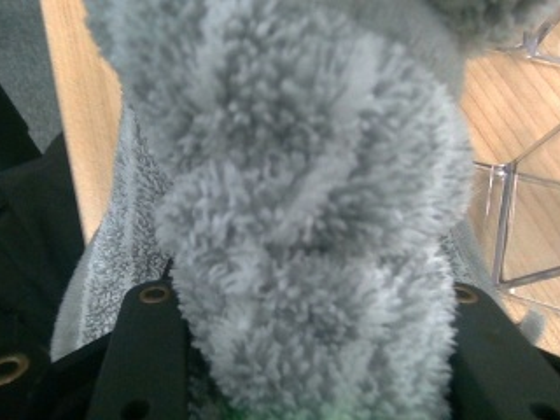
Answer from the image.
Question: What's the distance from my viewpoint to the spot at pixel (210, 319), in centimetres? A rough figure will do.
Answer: 7 centimetres

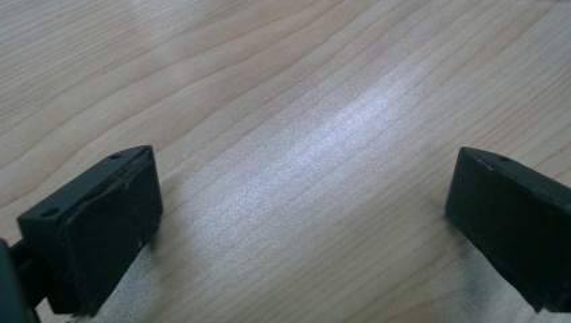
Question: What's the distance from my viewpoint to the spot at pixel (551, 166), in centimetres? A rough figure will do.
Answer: 11 centimetres

